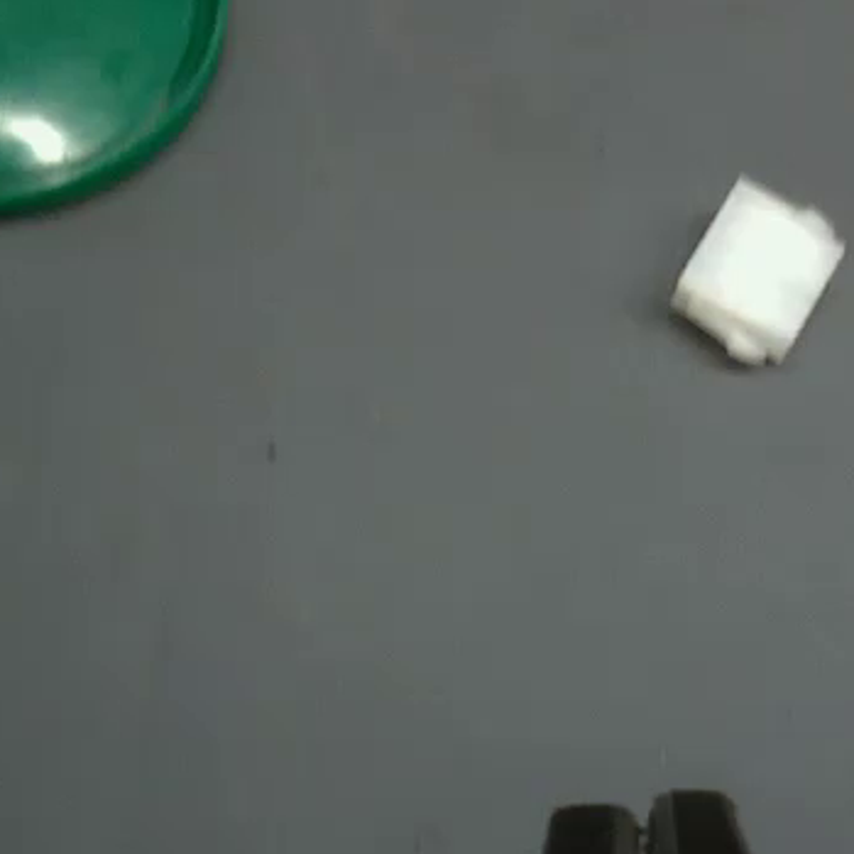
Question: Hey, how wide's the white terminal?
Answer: 24 mm

